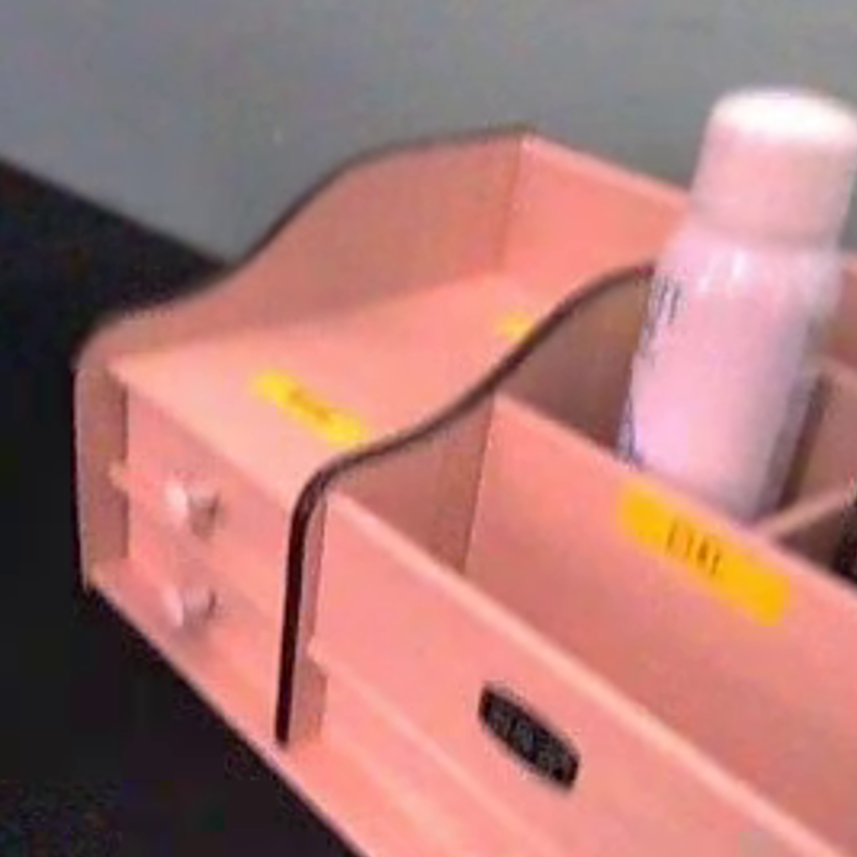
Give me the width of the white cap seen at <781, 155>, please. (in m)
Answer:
About 0.034m across.
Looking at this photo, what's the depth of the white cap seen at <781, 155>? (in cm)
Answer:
About 28.1cm from the camera.
